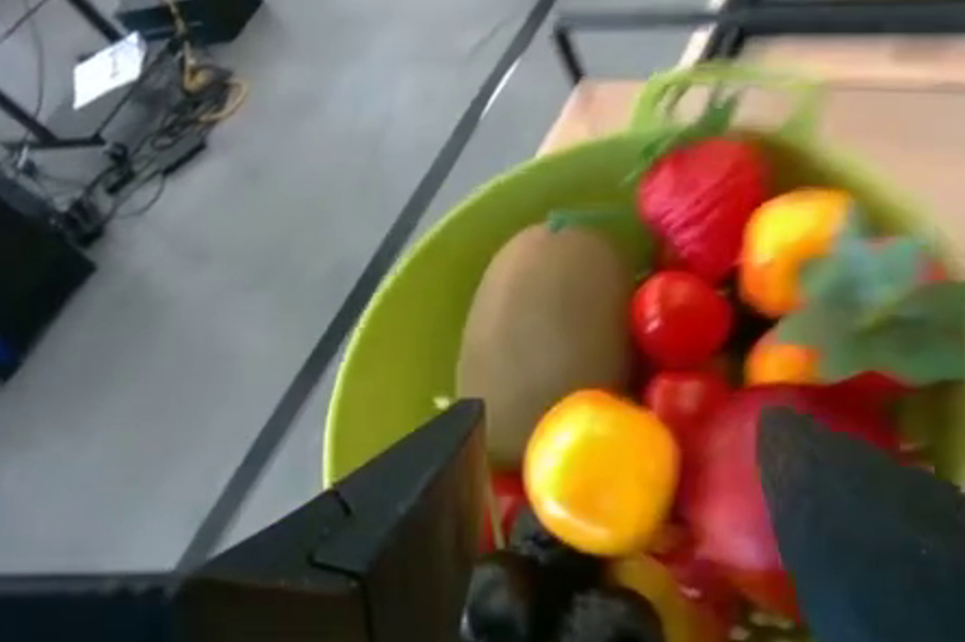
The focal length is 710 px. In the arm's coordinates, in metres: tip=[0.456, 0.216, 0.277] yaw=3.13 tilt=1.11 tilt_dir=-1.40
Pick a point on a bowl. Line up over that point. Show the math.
Bowl: pixel (376, 369)
Where the gripper would land: (685, 543)
Error right in the picture ≈ -0.077 m
Error up in the picture ≈ 0.057 m
Picture right, in the arm's axes = (cos(yaw), sin(yaw)) = (cos(3.13), sin(3.13)) = (-1.000, 0.012)
Picture up, in the arm's axes = (-sin(yaw), cos(yaw)) = (-0.012, -1.000)
Move = error right × picture right + error up × picture up = -0.077 × (-1.000, 0.012) + 0.057 × (-0.012, -1.000) = (0.076, -0.058) m
Goal = tip + move = (0.456, 0.216) + (0.076, -0.058) = (0.532, 0.158) m
Length of the move = √(0.076² + (-0.058)²) = 0.096 m
Lined up already (within 0.02 m)? 0.096 ≥ 0.02, so no
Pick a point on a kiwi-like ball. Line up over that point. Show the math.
Kiwi-like ball: pixel (543, 337)
Where the gripper would land: (685, 543)
Error right in the picture ≈ -0.027 m
Error up in the picture ≈ 0.052 m
Picture right, in the arm's axes = (cos(yaw), sin(yaw)) = (cos(3.13), sin(3.13)) = (-1.000, 0.012)
Picture up, in the arm's axes = (-sin(yaw), cos(yaw)) = (-0.012, -1.000)
Move = error right × picture right + error up × picture up = -0.027 × (-1.000, 0.012) + 0.052 × (-0.012, -1.000) = (0.026, -0.052) m
Goal = tip + move = (0.456, 0.216) + (0.026, -0.052) = (0.482, 0.164) m
Length of the move = √(0.026² + (-0.052)²) = 0.058 m
Lined up already (within 0.02 m)? 0.058 ≥ 0.02, so no
